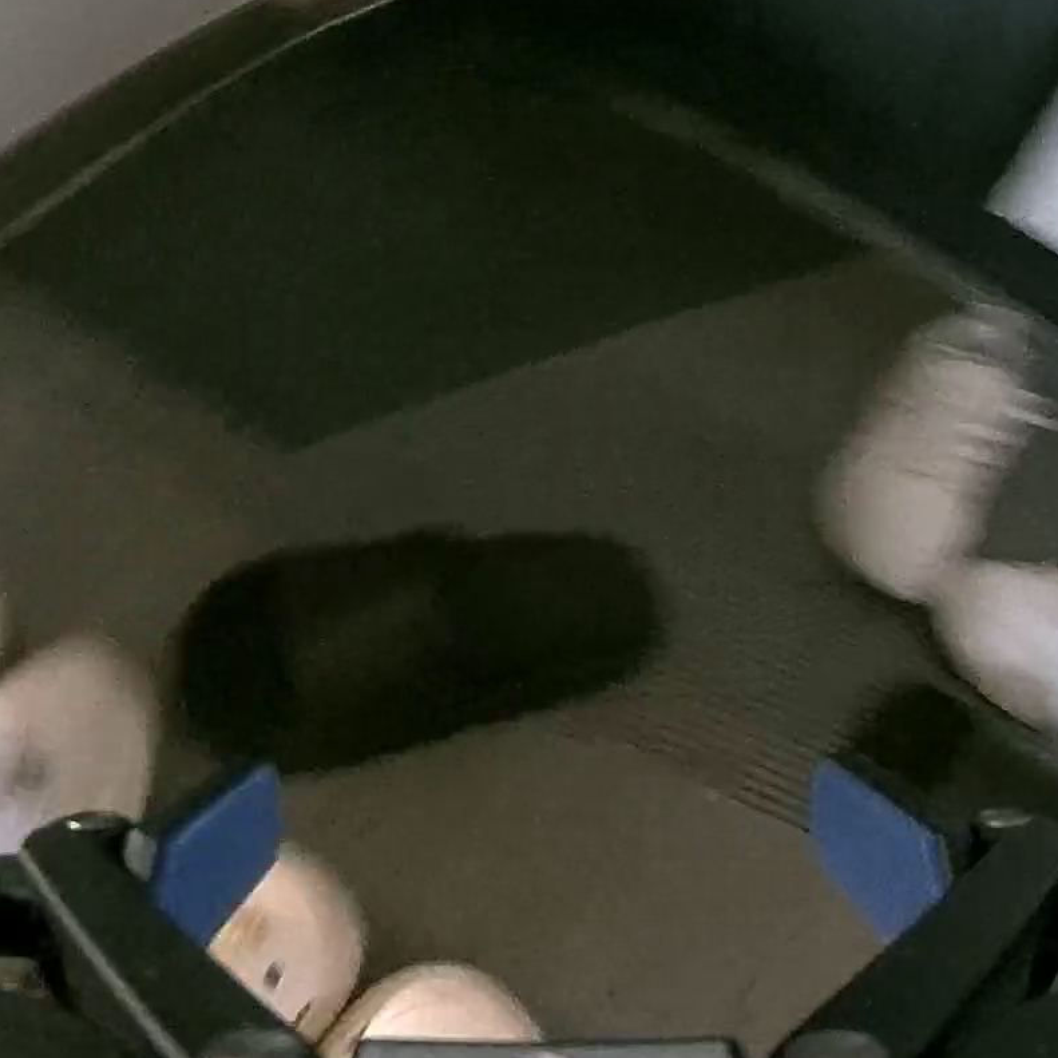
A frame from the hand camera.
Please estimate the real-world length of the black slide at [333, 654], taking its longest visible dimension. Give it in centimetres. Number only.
29.3
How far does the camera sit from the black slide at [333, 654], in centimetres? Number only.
54.6
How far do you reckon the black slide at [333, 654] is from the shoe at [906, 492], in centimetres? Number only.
40.2
